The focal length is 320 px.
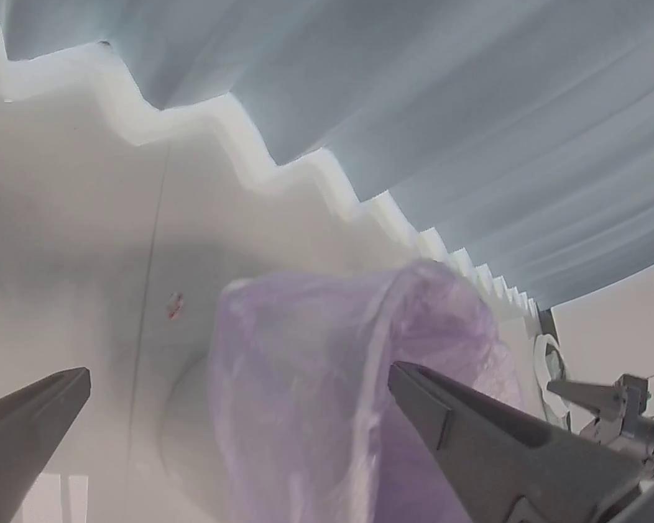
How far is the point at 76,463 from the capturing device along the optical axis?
196 millimetres

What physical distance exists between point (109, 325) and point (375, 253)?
0.518 meters

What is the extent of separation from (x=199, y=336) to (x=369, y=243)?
1.383 feet

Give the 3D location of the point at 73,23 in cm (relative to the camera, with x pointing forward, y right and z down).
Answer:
(21.7, -26.3, -26.0)

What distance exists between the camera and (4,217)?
19.4 centimetres

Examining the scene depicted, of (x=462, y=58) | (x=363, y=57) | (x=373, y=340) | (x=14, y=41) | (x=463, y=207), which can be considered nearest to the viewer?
(x=373, y=340)

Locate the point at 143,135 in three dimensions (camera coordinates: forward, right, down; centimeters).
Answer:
(33.7, -22.4, -15.7)

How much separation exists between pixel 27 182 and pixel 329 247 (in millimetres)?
452

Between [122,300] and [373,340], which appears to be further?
[122,300]

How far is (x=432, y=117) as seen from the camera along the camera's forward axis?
49.1 cm

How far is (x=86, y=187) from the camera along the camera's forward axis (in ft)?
0.872

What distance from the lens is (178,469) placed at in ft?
0.871

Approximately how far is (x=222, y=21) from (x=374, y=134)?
35.0 cm

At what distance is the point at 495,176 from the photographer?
61.5 centimetres

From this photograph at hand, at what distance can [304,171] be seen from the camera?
56.5cm

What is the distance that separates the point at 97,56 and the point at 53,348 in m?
0.386

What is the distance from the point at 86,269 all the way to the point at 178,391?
0.151 meters

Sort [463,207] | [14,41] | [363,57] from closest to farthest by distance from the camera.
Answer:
[14,41]
[363,57]
[463,207]

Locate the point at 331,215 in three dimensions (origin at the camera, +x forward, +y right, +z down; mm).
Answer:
(589, 9, -82)

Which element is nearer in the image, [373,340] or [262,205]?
[373,340]

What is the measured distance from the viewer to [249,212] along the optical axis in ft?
1.420

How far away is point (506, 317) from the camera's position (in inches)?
47.40

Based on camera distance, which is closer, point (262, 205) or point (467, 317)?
point (467, 317)
